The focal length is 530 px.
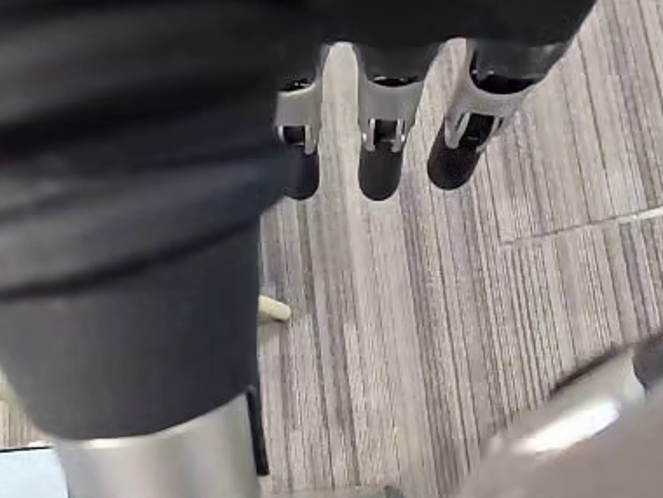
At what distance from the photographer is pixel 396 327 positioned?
2.176ft

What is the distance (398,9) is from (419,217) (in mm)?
614

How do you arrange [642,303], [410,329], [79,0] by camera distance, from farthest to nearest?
[410,329]
[642,303]
[79,0]

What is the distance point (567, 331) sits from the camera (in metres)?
0.587

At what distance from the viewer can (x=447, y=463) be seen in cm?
59.8

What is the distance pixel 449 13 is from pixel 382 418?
612 millimetres

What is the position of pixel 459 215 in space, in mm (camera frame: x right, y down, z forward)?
(156, -39, 666)

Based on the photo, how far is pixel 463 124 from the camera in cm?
16.4

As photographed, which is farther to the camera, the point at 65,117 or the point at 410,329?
the point at 410,329

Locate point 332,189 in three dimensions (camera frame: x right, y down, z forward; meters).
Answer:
(0.000, -0.080, 0.746)

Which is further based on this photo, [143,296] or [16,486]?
[16,486]

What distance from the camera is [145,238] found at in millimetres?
49

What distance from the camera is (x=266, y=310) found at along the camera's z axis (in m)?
0.709

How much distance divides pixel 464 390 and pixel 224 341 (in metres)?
0.600

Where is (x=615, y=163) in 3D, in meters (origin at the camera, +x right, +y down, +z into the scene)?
(0.307, -0.090, 0.611)

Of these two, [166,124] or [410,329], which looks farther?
[410,329]

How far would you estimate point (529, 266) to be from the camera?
0.619 metres

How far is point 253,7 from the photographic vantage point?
0.173 feet

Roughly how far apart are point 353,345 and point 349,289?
75 mm

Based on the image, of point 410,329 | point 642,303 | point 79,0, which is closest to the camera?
point 79,0

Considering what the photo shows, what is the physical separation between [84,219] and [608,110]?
682 millimetres

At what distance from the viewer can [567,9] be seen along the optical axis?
91 millimetres

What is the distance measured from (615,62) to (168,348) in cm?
70.5
